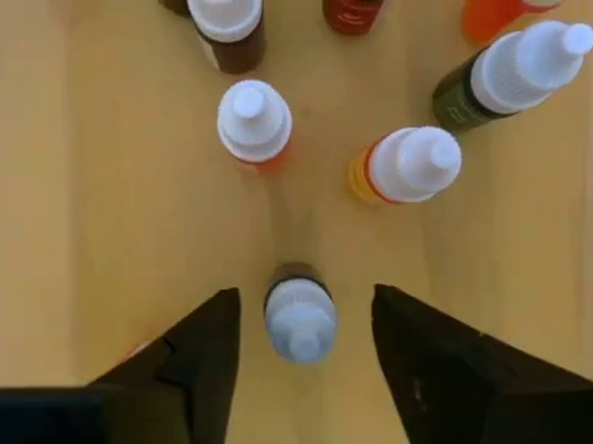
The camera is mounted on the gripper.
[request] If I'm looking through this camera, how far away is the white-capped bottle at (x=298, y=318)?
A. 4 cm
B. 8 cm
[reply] B. 8 cm
